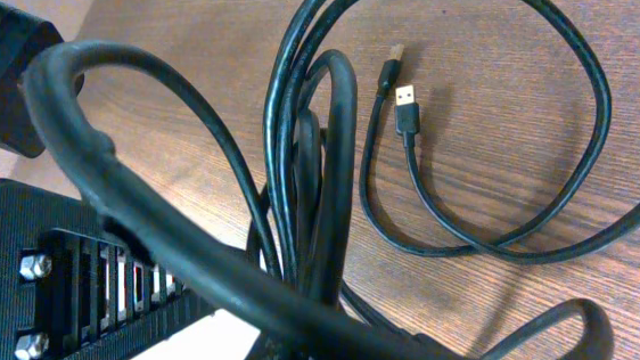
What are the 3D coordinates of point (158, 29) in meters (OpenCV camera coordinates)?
(-0.244, -0.228, 0.548)

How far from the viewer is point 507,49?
9.17 inches

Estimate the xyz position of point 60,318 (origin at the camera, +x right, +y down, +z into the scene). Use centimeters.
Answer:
(-7.2, 3.9, 10.2)

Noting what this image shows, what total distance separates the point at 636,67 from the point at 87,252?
0.259 meters

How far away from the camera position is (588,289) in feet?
0.577

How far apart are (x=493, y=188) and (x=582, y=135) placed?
0.052 m

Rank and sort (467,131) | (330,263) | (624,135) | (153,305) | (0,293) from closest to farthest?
(330,263)
(0,293)
(153,305)
(624,135)
(467,131)

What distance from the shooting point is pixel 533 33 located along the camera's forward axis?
0.226 meters

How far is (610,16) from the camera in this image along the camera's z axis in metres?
0.205

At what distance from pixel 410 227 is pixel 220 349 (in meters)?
0.182

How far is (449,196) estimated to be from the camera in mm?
227

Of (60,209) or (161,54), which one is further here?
(161,54)

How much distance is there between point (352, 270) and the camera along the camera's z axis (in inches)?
9.78

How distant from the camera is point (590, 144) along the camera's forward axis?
18.9 cm

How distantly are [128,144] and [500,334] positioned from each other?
1.572ft

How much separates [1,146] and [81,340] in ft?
0.261

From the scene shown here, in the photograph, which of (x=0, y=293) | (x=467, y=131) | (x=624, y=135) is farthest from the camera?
(x=467, y=131)

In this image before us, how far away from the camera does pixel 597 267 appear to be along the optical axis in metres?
0.177

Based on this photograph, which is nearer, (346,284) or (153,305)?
(153,305)

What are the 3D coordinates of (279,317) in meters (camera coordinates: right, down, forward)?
(-0.005, 0.016, 0.043)

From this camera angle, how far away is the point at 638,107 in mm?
185

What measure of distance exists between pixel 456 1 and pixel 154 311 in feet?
0.893

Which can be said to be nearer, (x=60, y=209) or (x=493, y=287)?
(x=60, y=209)
